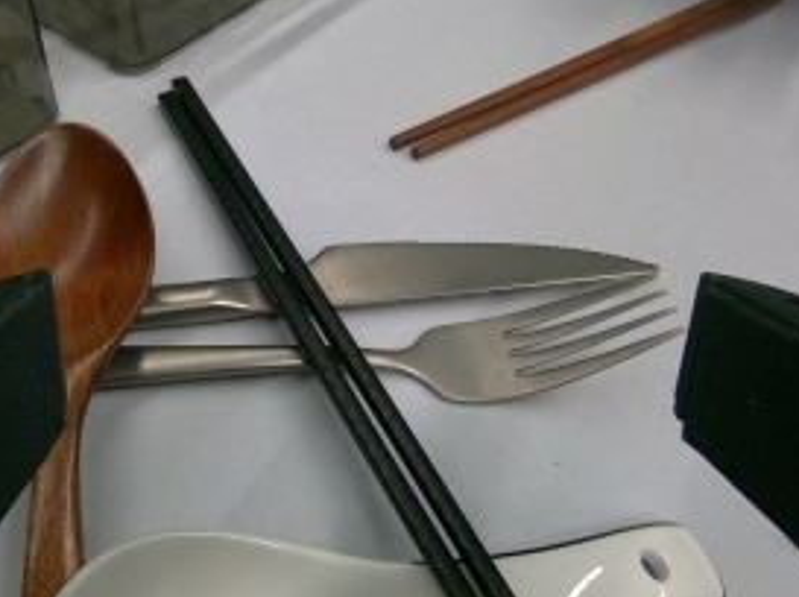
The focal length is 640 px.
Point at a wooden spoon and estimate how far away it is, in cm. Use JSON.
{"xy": [65, 223], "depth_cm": 16.0}
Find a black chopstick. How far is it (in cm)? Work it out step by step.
Pixel: (294, 288)
Edge pixels: (310, 361), (350, 336)
Apparent size = √((350 - 310)² + (361 - 336)²) = 47 px
True size ≈ 1.2 cm
Depth = focal length × true size / apparent size = 640 × 1.2 / 47 = 16.3 cm
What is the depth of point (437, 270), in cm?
17.8
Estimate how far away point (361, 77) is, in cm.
24.3
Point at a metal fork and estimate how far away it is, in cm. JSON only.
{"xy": [487, 361], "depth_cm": 16.5}
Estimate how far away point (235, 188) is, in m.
0.189
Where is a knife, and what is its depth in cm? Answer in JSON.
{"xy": [384, 273], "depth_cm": 17.7}
